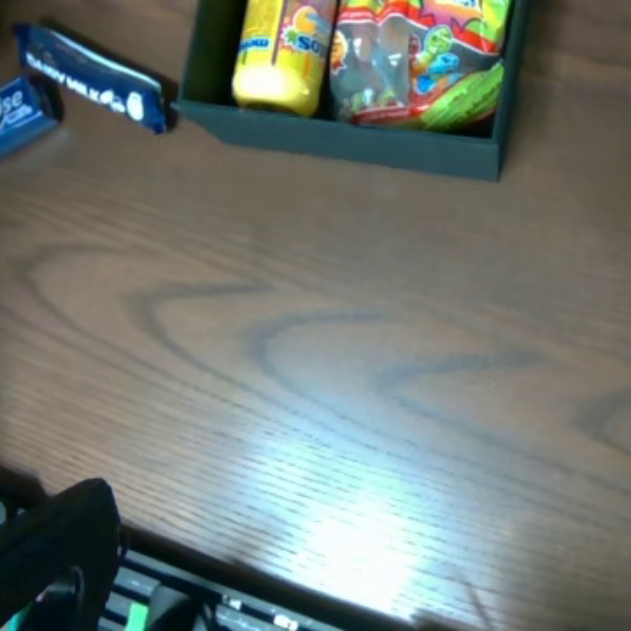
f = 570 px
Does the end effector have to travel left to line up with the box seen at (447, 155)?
No.
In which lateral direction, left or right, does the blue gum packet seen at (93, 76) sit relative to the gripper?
Left.
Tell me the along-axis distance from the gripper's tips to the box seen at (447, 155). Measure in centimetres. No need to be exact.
Around 29 centimetres.
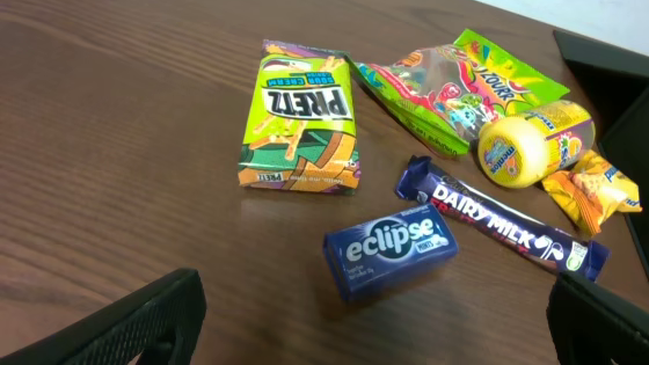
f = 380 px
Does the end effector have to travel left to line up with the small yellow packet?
No.
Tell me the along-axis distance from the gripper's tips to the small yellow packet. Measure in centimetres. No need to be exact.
Around 17 centimetres.
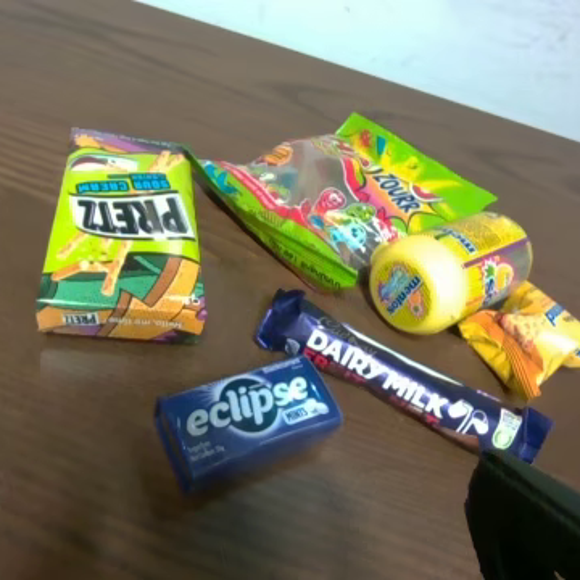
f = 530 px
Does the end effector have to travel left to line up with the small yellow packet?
No.
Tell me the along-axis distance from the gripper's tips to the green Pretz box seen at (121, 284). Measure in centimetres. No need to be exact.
Around 15 centimetres.
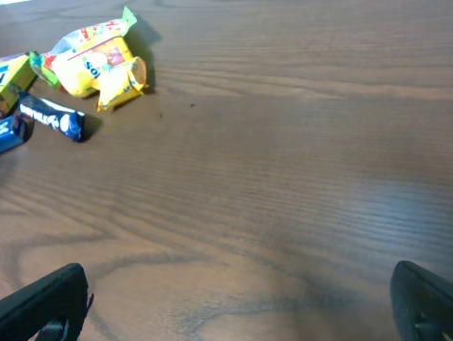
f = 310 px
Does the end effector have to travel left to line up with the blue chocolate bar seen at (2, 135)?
Yes.
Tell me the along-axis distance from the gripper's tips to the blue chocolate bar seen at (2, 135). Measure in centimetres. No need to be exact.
Around 29 centimetres.
